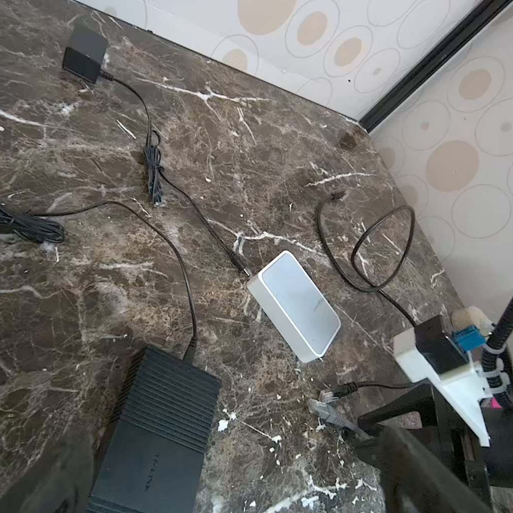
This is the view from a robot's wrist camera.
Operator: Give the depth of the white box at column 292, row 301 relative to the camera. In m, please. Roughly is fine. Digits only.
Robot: 0.36
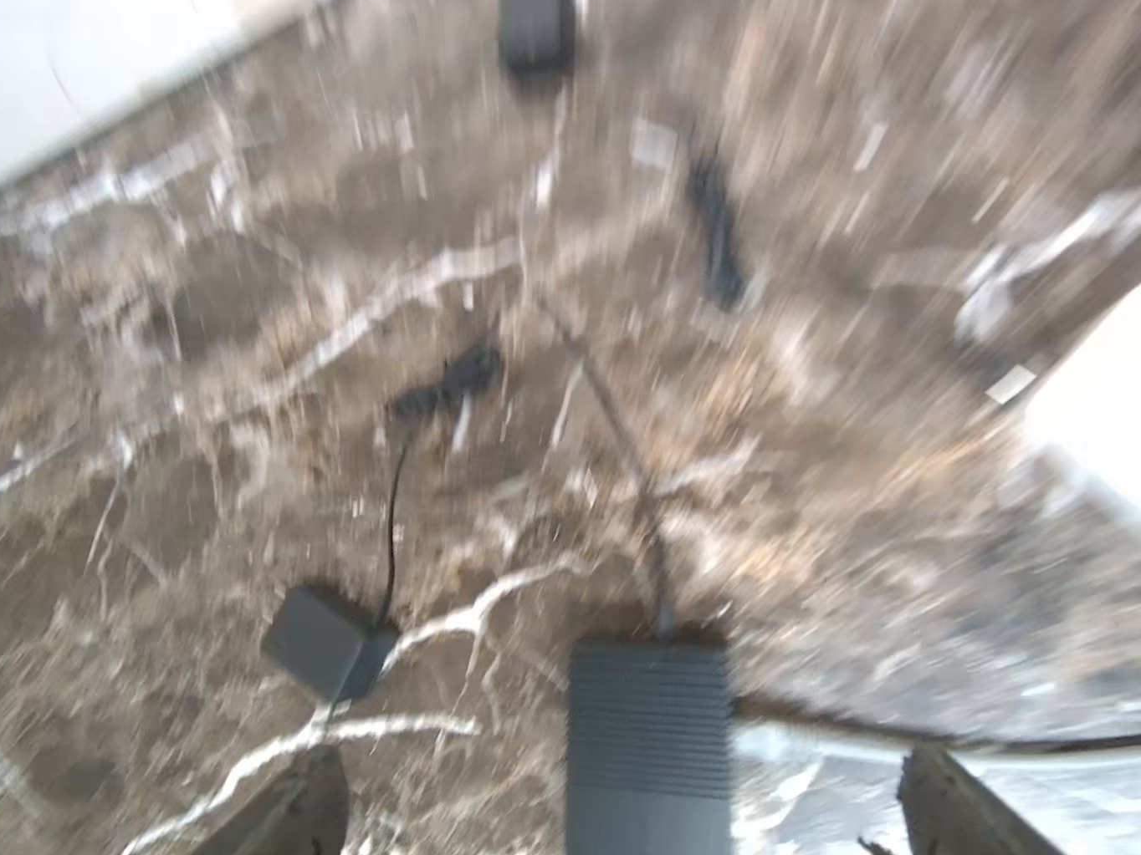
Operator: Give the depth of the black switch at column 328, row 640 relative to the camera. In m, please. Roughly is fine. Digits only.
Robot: 0.26
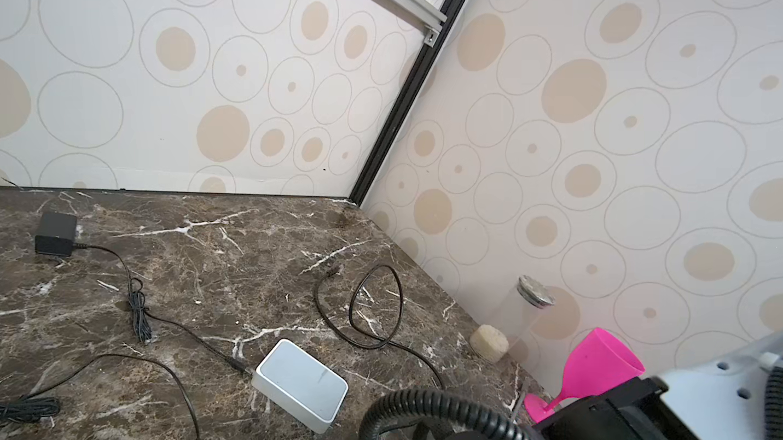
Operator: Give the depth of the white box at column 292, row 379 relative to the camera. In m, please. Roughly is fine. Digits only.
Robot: 0.43
